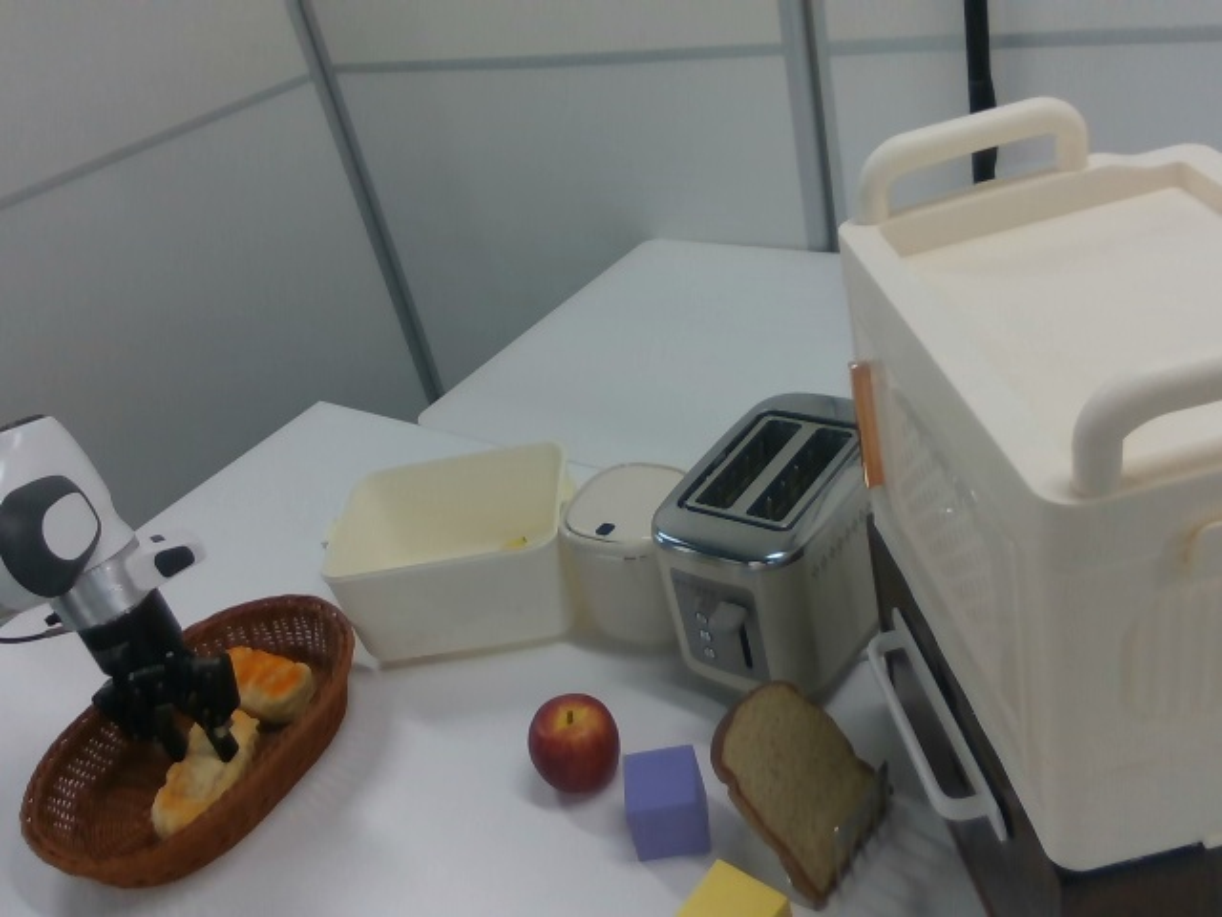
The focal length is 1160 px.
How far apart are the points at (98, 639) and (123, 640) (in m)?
0.020
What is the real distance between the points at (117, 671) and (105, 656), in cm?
1.7
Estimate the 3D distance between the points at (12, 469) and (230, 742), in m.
0.324
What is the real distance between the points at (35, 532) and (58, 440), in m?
0.112
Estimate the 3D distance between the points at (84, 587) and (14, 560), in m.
0.115
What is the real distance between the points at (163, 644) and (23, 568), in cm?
18.1
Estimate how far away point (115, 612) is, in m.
0.988
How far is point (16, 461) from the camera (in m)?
0.918
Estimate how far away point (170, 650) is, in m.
1.029
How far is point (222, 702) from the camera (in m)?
1.043
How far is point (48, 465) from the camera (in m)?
0.939
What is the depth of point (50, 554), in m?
0.882
